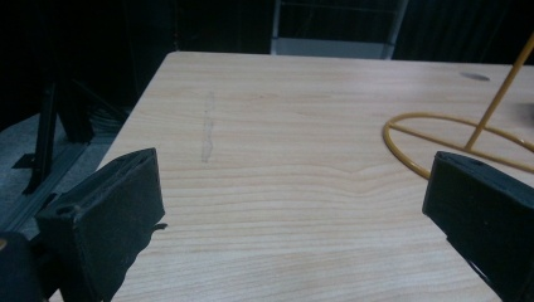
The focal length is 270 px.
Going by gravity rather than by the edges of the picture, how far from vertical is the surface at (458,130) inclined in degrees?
90
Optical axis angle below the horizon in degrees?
33
